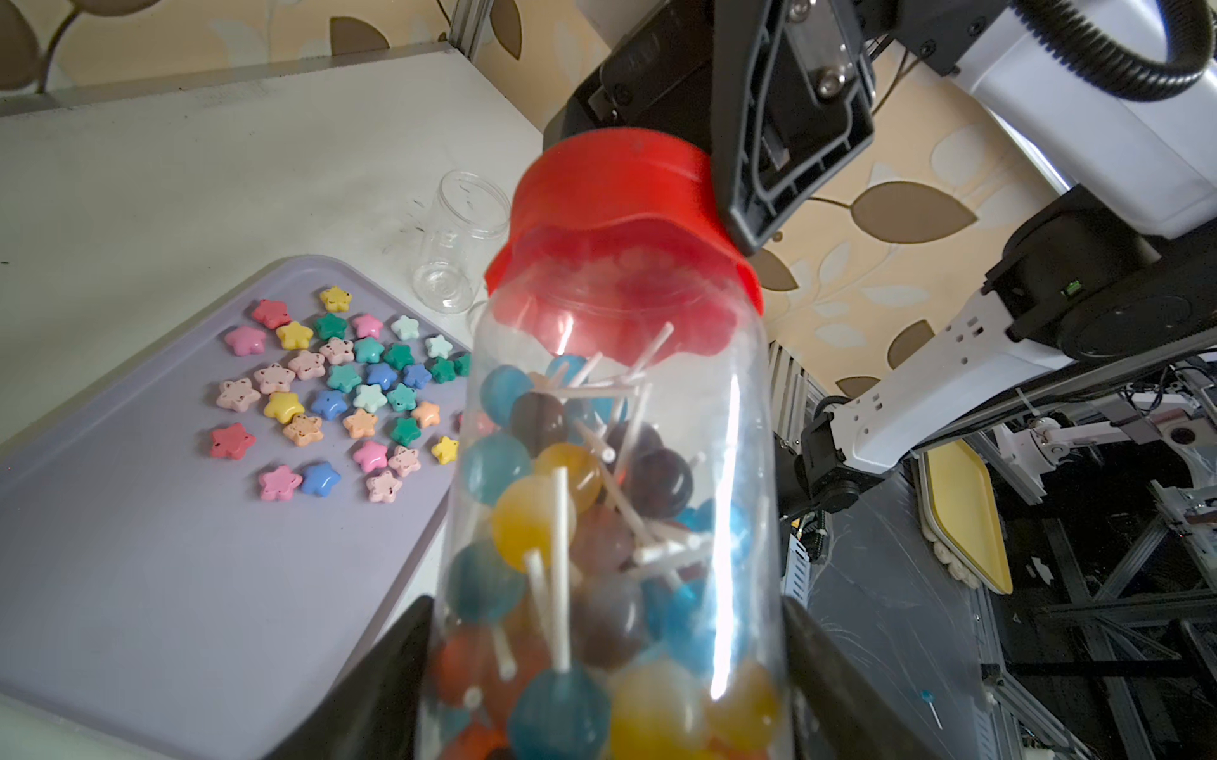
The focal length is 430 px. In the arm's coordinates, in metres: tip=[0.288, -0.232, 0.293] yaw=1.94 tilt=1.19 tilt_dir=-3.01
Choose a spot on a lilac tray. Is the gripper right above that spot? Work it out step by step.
Lilac tray: pixel (192, 605)
Spot straight below the gripper: (608, 618)
Offset right in the picture ≈ -0.126 m
Offset up in the picture ≈ 0.036 m
Picture right, in the arm's axes = (cos(yaw), sin(yaw)) = (cos(1.94), sin(1.94)) = (-0.361, 0.933)
Picture up, in the arm's axes = (-sin(yaw), cos(yaw)) = (-0.933, -0.361)
Move = offset right × picture right + offset up × picture up = -0.126 × (-0.361, 0.933) + 0.036 × (-0.933, -0.361) = (0.012, -0.131) m
New position = tip + move = (0.288, -0.232) + (0.012, -0.131) = (0.300, -0.363) m
Distance to move = √(0.012² + (-0.131)²) = 0.132 m
Lined up (within 0.02 m)? 0.132 ≥ 0.02, so no
